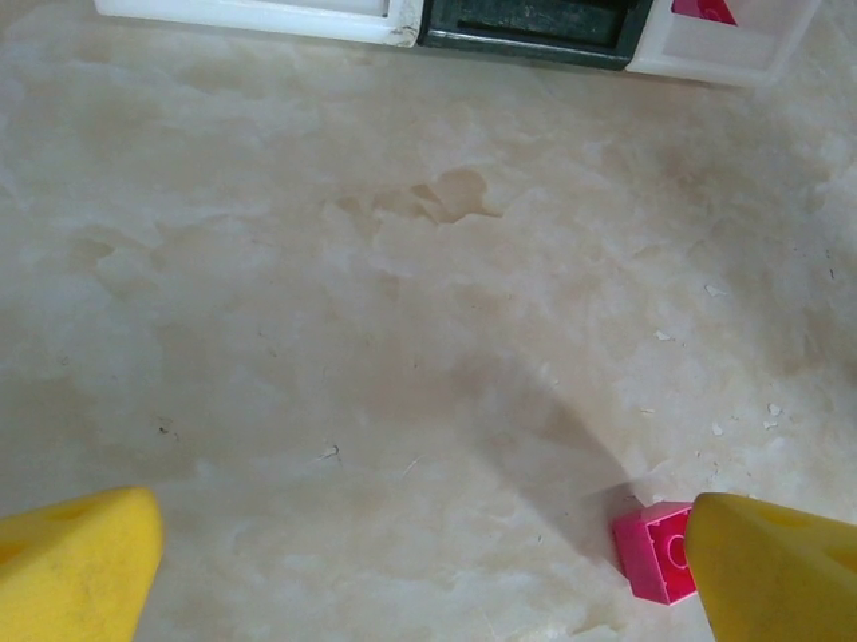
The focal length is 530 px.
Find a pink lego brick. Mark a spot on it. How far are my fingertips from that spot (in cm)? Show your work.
Where the fingertips would meet: pixel (424, 517), depth ≈ 9.4 cm
Pink lego brick: pixel (647, 534), depth ≈ 21.1 cm
Ahead = object depth - fingertip depth = 21.1 - 9.4 = 11.7 cm
Right of the fingertips ≈ 9.1 cm
Down from the fingertips ≈ 5.0 cm
Straight-line distance = √(ahead² + right² + down²) = √(11.7² + 9.1² + 5.0²) = 15.6 cm
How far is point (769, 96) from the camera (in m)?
0.368
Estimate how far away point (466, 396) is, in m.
0.220
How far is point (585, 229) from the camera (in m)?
0.270
